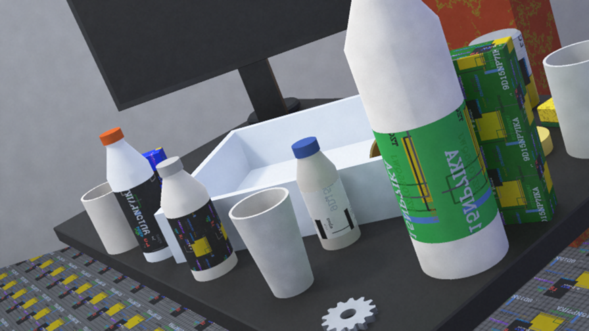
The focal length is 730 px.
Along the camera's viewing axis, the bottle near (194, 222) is 86 centimetres out.
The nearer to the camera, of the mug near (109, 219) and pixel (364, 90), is pixel (364, 90).
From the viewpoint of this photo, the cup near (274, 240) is 74 centimetres away.
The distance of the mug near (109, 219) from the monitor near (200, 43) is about 40 centimetres.
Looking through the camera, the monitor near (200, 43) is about 132 centimetres away.
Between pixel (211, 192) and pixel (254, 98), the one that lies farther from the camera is pixel (254, 98).
